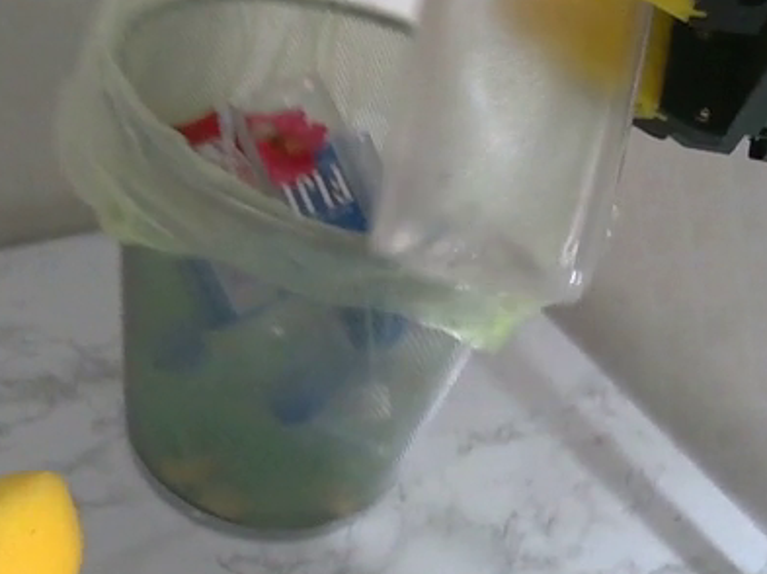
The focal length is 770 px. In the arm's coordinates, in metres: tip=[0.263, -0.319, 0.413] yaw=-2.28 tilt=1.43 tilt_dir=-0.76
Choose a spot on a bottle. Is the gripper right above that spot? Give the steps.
Bottle: at (514, 71)
Spot straight below the gripper: below the image
Gap right in the image ≈ 0.013 m
Gap up in the image ≈ 0.136 m
Image right, in the arm's axes = (cos(yaw), sin(yaw)) = (cos(-2.28), sin(-2.28)) = (-0.651, -0.759)
Image up, in the arm's axes = (-sin(yaw), cos(yaw)) = (0.759, -0.651)
Move = gap right * image right + gap up * image up = 0.013 * (-0.651, -0.759) + 0.136 * (0.759, -0.651) = (0.095, -0.098) m
New position = tip + move = (0.263, -0.319) + (0.095, -0.098) = (0.358, -0.417) m
Distance to move = sqrt(0.095^2 + (-0.098)^2) = 0.136 m
Lined up (within 0.02 m)? 0.136 >= 0.02, so no
